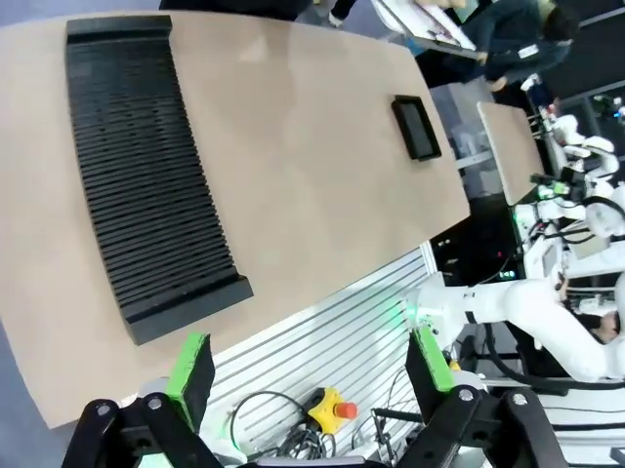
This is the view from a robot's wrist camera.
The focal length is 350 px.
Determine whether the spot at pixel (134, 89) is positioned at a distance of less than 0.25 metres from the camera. No
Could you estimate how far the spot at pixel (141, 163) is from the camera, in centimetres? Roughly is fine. 44 centimetres
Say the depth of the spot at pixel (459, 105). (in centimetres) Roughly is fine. 361 centimetres
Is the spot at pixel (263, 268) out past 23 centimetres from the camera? Yes
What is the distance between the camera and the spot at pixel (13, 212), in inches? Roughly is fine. 13 inches
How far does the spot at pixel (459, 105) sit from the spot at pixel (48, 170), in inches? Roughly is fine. 161 inches
